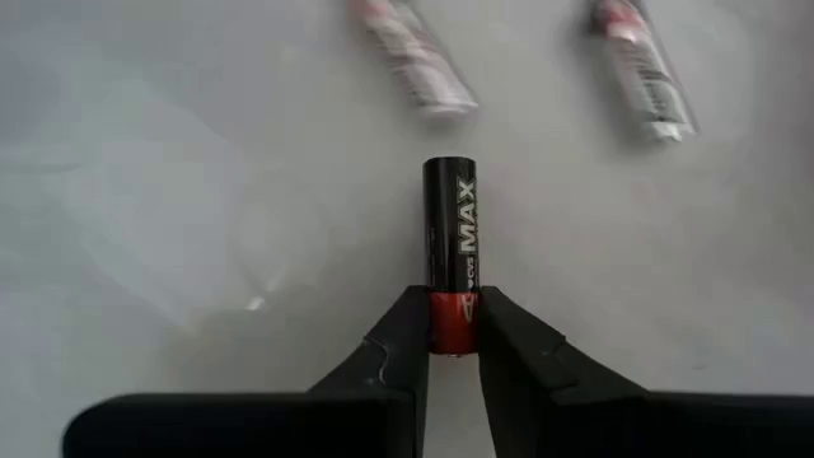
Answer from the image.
Q1. Along its longest axis, how long is the battery at pixel <450, 182>?
A1. ~0.047 metres

